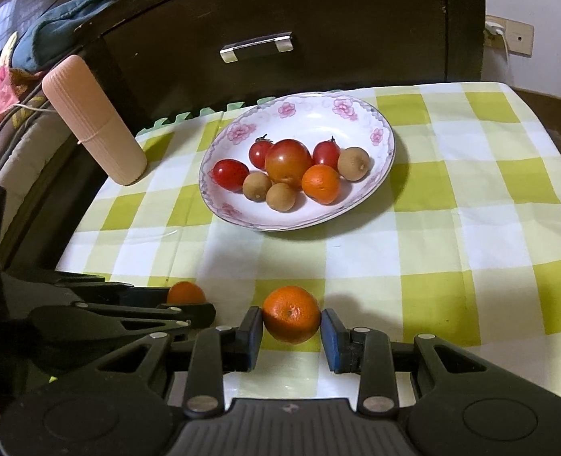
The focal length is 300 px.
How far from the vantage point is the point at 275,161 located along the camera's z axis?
0.247m

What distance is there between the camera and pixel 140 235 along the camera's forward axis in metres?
0.299

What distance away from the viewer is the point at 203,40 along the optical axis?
12.62 inches

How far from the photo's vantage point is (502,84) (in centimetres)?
26.6

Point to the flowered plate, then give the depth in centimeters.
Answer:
(307, 107), 30.9 centimeters

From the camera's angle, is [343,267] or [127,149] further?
[127,149]

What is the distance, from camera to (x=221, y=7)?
0.280 metres

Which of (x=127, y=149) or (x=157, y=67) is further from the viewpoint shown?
(x=157, y=67)

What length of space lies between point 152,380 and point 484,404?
80mm

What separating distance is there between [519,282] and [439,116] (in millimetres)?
193

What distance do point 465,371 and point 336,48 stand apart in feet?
1.140

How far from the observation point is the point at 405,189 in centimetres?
24.1

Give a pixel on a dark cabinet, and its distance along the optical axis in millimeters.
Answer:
[288,18], 283 millimeters

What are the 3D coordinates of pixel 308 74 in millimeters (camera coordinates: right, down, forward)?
(34, -193, 342)

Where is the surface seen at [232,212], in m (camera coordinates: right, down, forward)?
(-0.041, -0.013, 0.250)

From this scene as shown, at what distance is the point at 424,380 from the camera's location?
0.218ft

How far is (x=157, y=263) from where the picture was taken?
271mm

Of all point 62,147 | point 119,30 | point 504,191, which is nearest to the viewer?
point 504,191

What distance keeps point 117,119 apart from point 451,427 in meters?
0.388

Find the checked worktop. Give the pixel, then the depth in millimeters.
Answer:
(468,216), 208 millimeters
